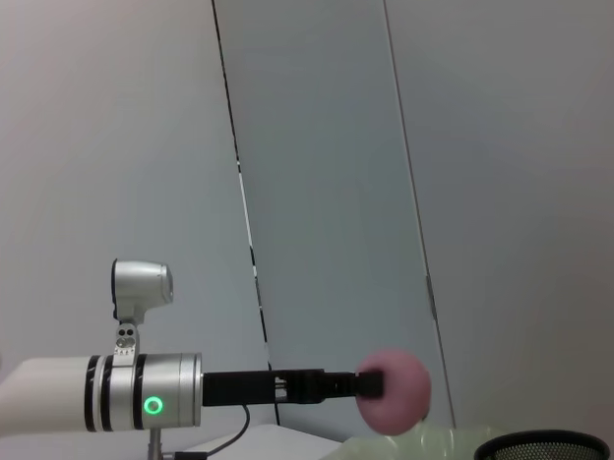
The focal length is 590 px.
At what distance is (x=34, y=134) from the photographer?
2.628 feet

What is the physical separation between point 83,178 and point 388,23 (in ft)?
1.53

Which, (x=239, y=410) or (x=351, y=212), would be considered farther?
(x=239, y=410)

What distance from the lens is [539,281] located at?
1.686 feet

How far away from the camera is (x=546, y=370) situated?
1.706ft

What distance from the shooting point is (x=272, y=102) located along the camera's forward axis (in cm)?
85.2

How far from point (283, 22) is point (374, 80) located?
211 millimetres

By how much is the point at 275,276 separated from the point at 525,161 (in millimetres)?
483

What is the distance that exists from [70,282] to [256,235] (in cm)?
27.9

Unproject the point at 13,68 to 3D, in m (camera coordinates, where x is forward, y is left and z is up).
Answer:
(0.791, 0.384, 0.212)

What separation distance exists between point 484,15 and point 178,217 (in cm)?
53.8

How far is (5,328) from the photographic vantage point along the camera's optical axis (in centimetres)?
77.4

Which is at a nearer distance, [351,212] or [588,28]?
[588,28]

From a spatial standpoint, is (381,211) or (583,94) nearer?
(583,94)

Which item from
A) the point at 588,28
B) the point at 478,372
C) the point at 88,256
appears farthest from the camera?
the point at 88,256

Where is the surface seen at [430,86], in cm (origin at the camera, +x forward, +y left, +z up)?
(59.1, -12.2, 14.2)

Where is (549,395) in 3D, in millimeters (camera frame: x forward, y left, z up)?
(521, -211, -144)

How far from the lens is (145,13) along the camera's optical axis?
89.6 cm

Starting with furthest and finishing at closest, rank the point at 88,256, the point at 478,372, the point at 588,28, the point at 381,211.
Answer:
the point at 88,256 → the point at 381,211 → the point at 478,372 → the point at 588,28

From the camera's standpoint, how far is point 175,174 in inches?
35.51

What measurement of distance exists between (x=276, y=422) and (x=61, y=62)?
623 mm

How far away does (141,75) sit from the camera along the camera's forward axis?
2.901ft

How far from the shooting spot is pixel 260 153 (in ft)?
2.95
